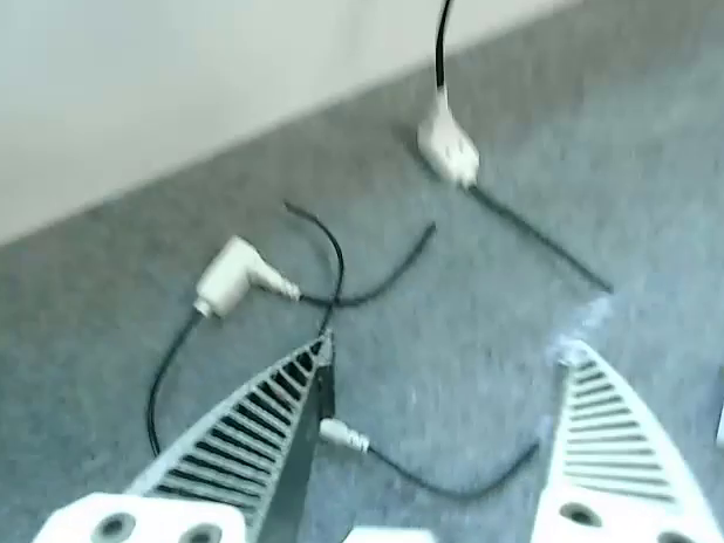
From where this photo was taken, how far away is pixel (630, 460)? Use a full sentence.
The depth at pixel (630, 460) is 8.5cm.
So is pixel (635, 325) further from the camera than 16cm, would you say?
Yep
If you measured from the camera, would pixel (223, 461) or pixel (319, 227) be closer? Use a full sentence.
The nearer to the camera, of pixel (223, 461) and pixel (319, 227), is pixel (223, 461).
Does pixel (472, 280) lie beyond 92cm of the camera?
Nope
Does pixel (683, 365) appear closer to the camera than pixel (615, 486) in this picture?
Nope
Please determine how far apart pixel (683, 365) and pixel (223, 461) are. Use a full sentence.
Pixel (223, 461) lies at a distance from pixel (683, 365) of about 33.7cm.
